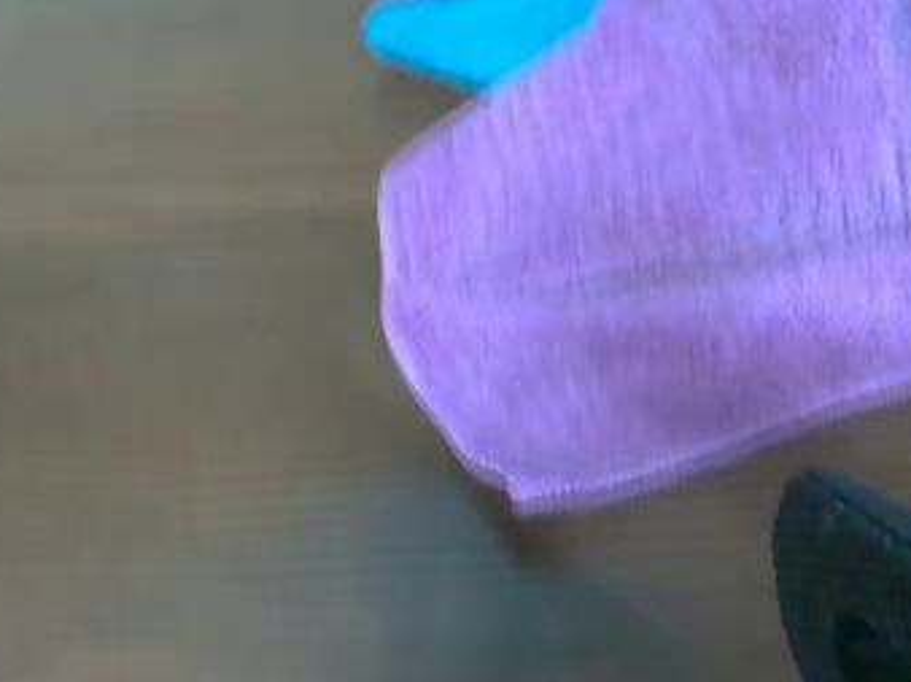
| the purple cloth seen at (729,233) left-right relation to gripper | Right |
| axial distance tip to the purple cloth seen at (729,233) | 0.154 m |
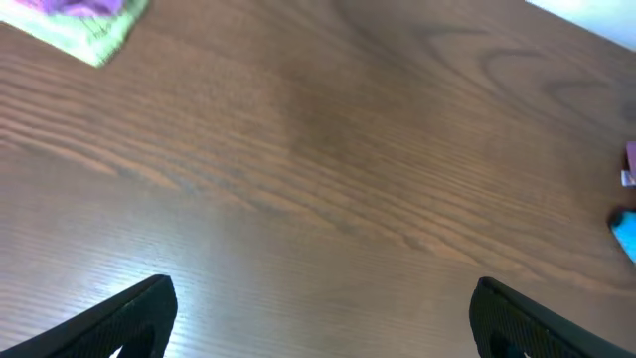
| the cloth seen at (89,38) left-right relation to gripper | Left |
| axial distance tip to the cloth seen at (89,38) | 0.241 m |
